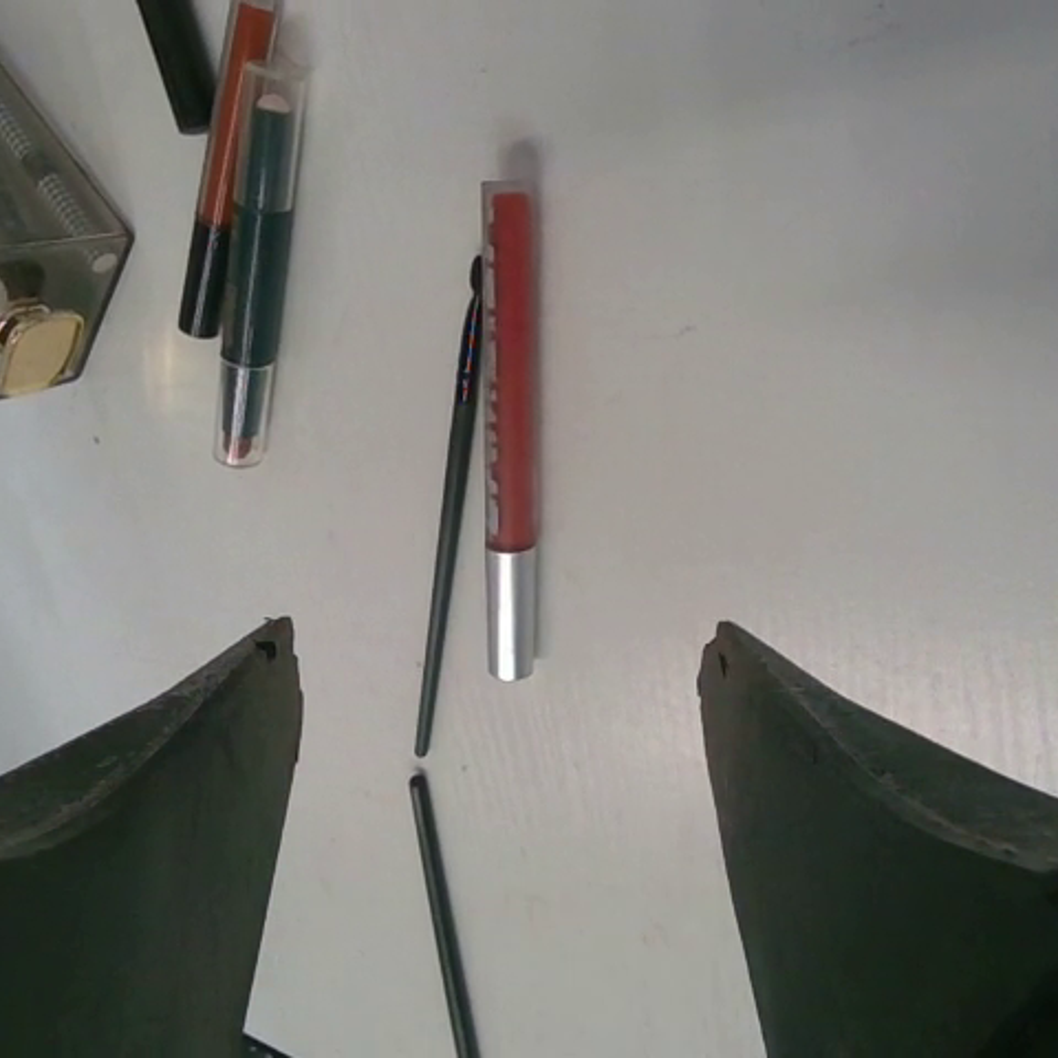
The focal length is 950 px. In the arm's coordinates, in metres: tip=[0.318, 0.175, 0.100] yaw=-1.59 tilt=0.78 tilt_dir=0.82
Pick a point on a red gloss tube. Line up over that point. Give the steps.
Red gloss tube: pixel (512, 320)
Spot straight below the gripper: (741, 477)
Gap right in the picture ≈ -0.059 m
Gap up in the picture ≈ 0.030 m
Picture right, in the arm's axes = (cos(yaw), sin(yaw)) = (cos(-1.59), sin(-1.59)) = (-0.019, -1.000)
Picture up, in the arm's axes = (-sin(yaw), cos(yaw)) = (1.000, -0.019)
Move = gap right · picture right + gap up · picture up = -0.059 · (-0.019, -1.000) + 0.030 · (1.000, -0.019) = (0.031, 0.058) m
Goal = tip + move = (0.318, 0.175) + (0.031, 0.058) = (0.349, 0.233) m
Length of the move = √(0.031² + 0.058²) = 0.066 m
Already lined up (within 0.02 m)? 0.066 ≥ 0.02, so no
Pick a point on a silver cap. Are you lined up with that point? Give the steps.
Silver cap: pixel (505, 563)
Spot straight below the gripper: (741, 477)
Gap right in the picture ≈ -0.059 m
Gap up in the picture ≈ -0.034 m
Picture right, in the arm's axes = (cos(yaw), sin(yaw)) = (cos(-1.59), sin(-1.59)) = (-0.019, -1.000)
Picture up, in the arm's axes = (-sin(yaw), cos(yaw)) = (1.000, -0.019)
Move = gap right · picture right + gap up · picture up = -0.059 · (-0.019, -1.000) + (-0.034) · (1.000, -0.019) = (-0.033, 0.060) m
Goal = tip + move = (0.318, 0.175) + (-0.033, 0.060) = (0.285, 0.235) m
Length of the move = √((-0.033)² + 0.060²) = 0.068 m
Lined up (within 0.02 m)? 0.068 ≥ 0.02, so no
